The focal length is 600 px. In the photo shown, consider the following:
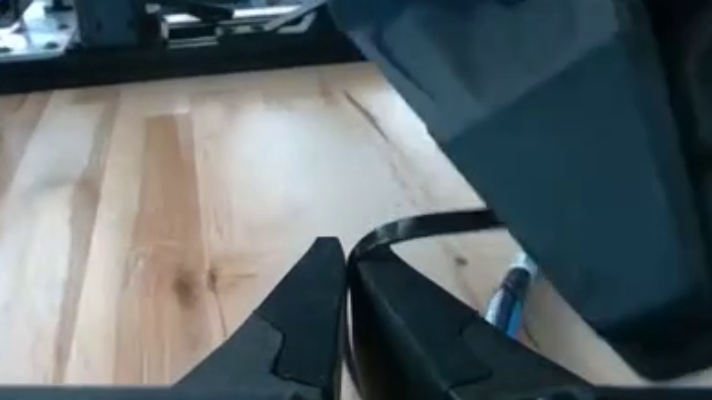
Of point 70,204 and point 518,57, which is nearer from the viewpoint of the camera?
point 518,57

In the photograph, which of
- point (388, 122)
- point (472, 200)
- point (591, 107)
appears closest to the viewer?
point (591, 107)

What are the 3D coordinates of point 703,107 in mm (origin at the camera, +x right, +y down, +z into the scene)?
(53, -15, 97)

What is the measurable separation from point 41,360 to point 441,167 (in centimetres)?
18.5

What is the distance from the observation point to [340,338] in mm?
71

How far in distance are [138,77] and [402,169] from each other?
0.662 ft

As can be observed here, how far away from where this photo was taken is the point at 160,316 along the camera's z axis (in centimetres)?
19.3

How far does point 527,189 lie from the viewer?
8.3 cm

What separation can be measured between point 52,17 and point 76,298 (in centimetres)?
31.8

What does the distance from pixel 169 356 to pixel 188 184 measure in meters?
0.107

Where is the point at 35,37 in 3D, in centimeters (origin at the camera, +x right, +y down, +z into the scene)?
(-22.2, -11.2, 38.4)

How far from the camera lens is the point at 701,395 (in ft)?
0.126

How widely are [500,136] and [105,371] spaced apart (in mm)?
140

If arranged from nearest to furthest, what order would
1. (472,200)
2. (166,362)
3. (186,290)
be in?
(166,362)
(186,290)
(472,200)

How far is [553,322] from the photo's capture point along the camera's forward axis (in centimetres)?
19.8

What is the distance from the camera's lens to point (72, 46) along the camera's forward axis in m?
0.362

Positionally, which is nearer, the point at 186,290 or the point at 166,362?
the point at 166,362

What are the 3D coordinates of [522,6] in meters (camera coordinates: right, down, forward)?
(0.025, -0.030, 0.093)

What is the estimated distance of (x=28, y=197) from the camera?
25.4 cm

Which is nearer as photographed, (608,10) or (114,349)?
(608,10)

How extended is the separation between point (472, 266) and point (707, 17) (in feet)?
0.431

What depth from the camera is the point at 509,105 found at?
0.288 feet

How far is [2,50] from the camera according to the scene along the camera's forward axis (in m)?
0.359
